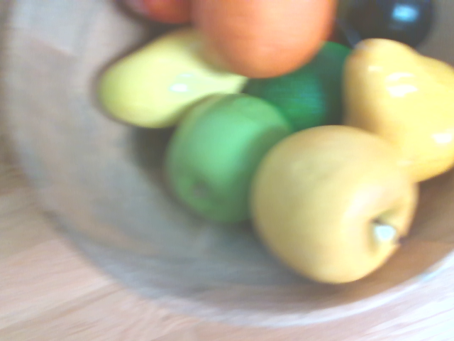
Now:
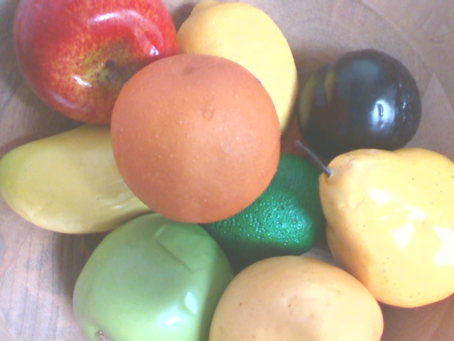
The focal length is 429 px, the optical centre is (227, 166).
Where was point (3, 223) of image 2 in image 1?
[92, 107]
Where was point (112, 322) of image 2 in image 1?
[195, 158]
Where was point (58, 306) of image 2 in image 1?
[139, 175]
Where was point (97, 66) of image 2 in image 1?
out of view
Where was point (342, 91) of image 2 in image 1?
out of view
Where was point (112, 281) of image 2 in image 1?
[192, 129]
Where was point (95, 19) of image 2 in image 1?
out of view
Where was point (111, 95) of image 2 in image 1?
out of view
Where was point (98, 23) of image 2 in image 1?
out of view
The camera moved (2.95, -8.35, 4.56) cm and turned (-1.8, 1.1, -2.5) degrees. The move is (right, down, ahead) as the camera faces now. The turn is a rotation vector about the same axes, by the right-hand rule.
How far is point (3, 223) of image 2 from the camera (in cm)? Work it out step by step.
Match in image 1: (92, 107)
Lens distortion: small
Without the rotation = (92, 107) rotated by (1.8, -1.1, 2.5) degrees = (85, 87)
Disparity in y = 87 − 223 = -136 px
Pixels from centre = 87 − 166 = -79 px
Depth = (focal length × move down − pixels from centre × move ahead) ÷ disparity = (429 × (-8.35) − (-79) × 4.56) ÷ (-136) = (-3582.15 − (-360.24)) ÷ (-136) = -3221.91 ÷ (-136) = 23.7 cm
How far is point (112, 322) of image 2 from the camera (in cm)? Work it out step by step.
Match in image 1: (195, 158)
Lens distortion: small
Without the rotation = (195, 158) rotated by (1.8, -1.1, 2.5) degrees = (187, 143)
Disparity in y = 143 − 322 = -179 px
Pixels from centre = 143 − 166 = -23 px
Depth = (focal length × move down − pixels from centre × move ahead) ÷ disparity = (429 × (-8.35) − (-23) × 4.56) ÷ (-179) = (-3582.15 − (-104.88)) ÷ (-179) = -3477.27 ÷ (-179) = 19.4 cm
